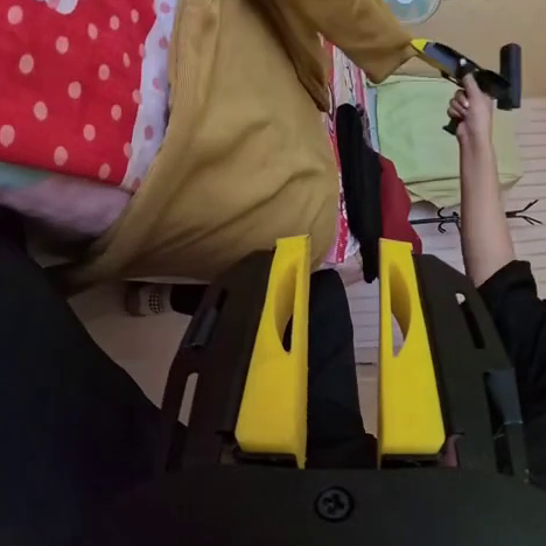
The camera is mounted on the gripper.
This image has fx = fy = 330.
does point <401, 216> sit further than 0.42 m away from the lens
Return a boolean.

True

